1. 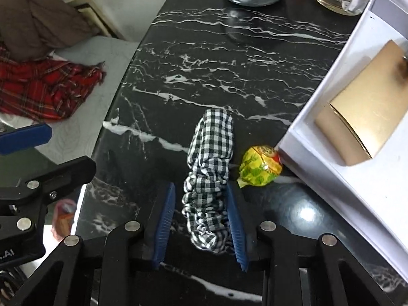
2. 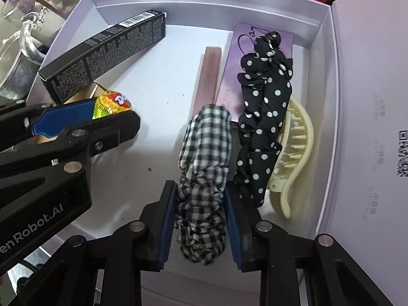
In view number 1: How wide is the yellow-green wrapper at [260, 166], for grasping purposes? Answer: Looks like 2.8 cm.
